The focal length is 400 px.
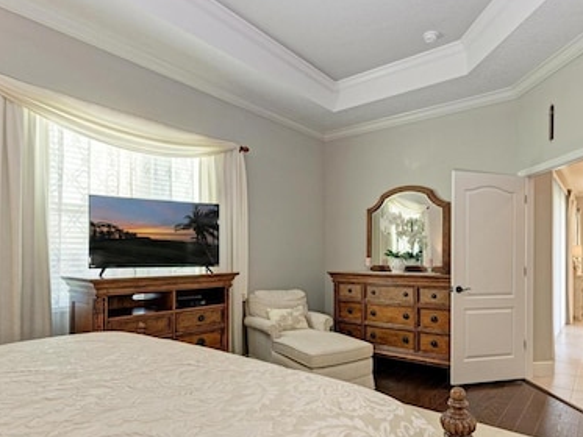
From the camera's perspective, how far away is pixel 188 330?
3.23 m

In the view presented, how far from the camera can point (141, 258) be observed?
126 inches

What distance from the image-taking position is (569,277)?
22.4ft

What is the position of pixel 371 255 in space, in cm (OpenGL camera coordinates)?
(97, -45, -464)

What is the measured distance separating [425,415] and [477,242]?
169 cm

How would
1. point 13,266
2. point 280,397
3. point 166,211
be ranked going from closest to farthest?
point 280,397 → point 13,266 → point 166,211

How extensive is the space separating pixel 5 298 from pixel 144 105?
5.70ft

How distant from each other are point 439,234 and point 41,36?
369 centimetres

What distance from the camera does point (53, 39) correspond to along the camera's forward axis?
3070 mm

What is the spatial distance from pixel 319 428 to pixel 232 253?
10.3 ft

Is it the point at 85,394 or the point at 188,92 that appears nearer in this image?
the point at 85,394

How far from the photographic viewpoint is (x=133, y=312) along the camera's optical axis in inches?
119

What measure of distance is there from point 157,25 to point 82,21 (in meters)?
0.51

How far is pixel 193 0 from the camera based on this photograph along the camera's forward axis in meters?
3.12

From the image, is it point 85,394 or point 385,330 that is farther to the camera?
point 385,330

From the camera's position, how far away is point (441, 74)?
12.0 ft

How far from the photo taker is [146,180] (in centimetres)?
363

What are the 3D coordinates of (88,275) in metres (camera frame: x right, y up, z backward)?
(-1.50, -0.45, -3.23)

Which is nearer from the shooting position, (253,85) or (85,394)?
(85,394)

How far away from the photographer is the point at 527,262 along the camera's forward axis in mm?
3638

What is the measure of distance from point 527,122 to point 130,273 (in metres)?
3.79

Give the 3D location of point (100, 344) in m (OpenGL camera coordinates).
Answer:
(-0.79, -0.54, -1.78)

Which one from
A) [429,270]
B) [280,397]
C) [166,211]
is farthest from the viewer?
[429,270]
